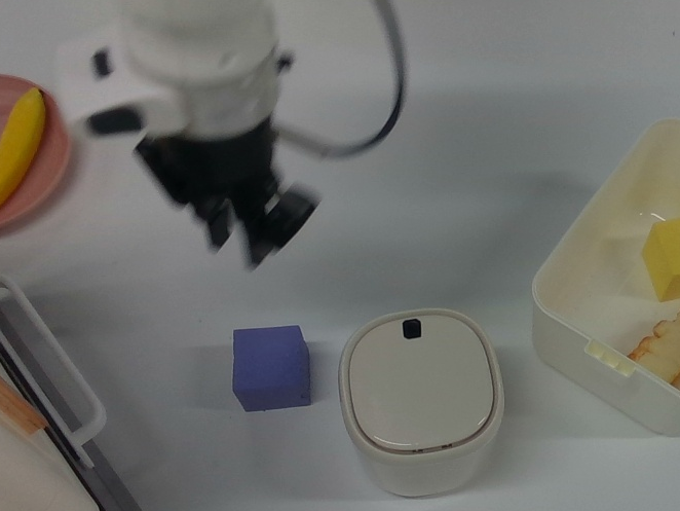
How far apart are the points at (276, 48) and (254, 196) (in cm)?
12.7
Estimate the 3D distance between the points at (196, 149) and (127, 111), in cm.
5.5
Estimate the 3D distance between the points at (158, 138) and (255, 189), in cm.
8.4
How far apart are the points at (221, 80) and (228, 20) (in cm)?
4.1
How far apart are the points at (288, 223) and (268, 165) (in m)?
0.048
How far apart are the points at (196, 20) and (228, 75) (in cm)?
4.4
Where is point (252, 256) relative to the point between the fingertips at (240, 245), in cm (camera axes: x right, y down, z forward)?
1.3, 1.0, -1.7
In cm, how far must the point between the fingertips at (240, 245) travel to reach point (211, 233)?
2.7
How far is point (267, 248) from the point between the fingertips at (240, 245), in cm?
3.5
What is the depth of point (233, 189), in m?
0.627
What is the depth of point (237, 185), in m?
0.629
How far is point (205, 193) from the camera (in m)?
0.655
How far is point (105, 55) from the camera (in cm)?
52.6
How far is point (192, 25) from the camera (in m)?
0.475
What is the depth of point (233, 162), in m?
0.584
